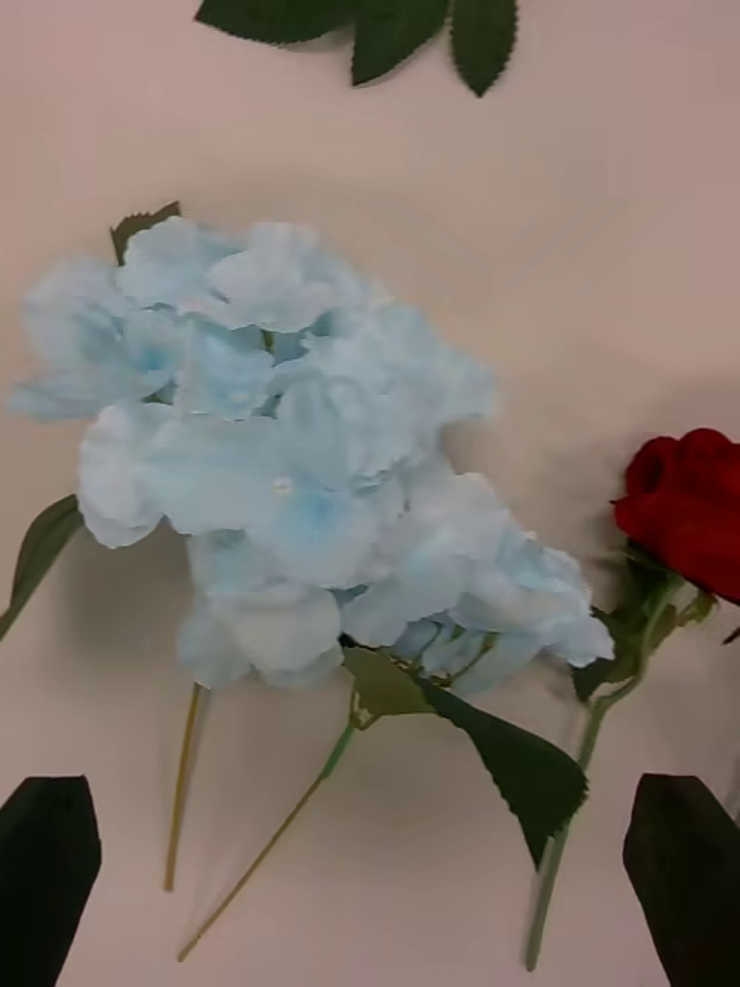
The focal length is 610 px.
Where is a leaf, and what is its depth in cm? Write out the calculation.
Location: (481, 39)
Endpoints: (452, 47), (512, 47)
Span in the image = 512 - 452 = 60 px
Real span: about 2.6 cm
Depth = focal length * real span / span in the image = 610 * 2.6 / 60 = 26.4 cm
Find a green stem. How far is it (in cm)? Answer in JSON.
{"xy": [600, 714], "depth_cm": 32.2}
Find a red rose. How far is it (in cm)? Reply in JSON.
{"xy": [686, 505], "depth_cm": 25.0}
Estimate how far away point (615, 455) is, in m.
0.299
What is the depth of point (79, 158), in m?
0.239
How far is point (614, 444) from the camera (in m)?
0.298
